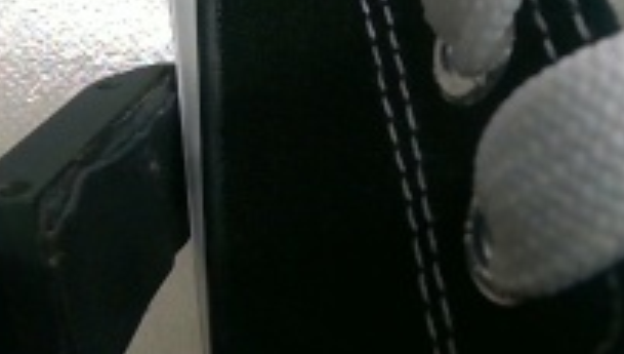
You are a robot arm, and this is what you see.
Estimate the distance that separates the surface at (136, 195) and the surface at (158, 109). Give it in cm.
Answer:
1.2 centimeters
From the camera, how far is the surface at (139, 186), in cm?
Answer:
8.7 centimeters
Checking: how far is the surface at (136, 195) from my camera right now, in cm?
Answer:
8.7 centimeters
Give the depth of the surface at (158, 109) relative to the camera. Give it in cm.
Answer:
9.2 centimeters
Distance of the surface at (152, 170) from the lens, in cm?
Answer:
8.9 centimeters
